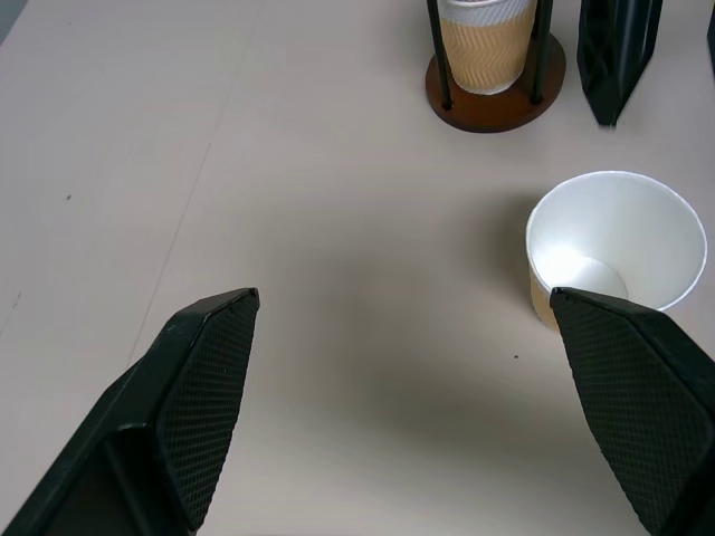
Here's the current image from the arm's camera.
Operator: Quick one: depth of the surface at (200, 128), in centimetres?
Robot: Close to 41.0 centimetres.
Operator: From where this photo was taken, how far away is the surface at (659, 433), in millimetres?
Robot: It's 66 millimetres away.
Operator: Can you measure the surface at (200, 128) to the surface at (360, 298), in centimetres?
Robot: Around 23.7 centimetres, point to point.
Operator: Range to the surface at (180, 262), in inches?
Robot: Depth: 14.3 inches.
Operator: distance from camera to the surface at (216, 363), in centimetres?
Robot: Estimated at 7.6 centimetres.
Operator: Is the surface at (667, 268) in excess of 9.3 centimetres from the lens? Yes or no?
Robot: yes
